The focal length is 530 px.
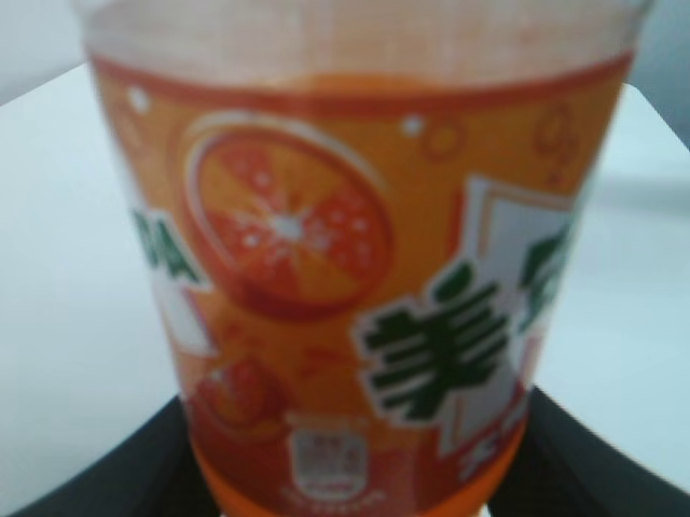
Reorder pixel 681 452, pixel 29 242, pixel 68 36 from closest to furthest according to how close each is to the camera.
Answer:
pixel 681 452
pixel 29 242
pixel 68 36

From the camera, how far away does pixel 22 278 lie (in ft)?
0.846

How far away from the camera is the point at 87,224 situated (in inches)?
11.57

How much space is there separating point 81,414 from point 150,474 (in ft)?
0.482

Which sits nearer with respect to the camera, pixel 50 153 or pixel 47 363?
pixel 47 363

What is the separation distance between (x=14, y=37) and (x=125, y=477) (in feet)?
1.497

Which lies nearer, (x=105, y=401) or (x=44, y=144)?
(x=105, y=401)

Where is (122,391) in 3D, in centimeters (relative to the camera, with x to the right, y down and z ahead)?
(-8.7, 5.9, 21.0)

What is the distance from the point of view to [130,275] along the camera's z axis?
265 millimetres

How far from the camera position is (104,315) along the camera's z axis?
0.793 ft

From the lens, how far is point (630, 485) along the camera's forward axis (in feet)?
0.235

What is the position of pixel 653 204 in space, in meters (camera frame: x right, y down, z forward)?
(0.192, -0.023, 0.332)

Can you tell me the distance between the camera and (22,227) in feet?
0.946

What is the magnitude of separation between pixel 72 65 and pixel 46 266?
0.871 ft

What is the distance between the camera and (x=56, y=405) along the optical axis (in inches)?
8.00

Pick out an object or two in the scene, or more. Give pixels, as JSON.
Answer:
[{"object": "label", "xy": [356, 292]}]

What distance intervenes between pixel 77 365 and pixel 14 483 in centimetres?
5.0

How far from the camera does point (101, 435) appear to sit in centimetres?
19.3
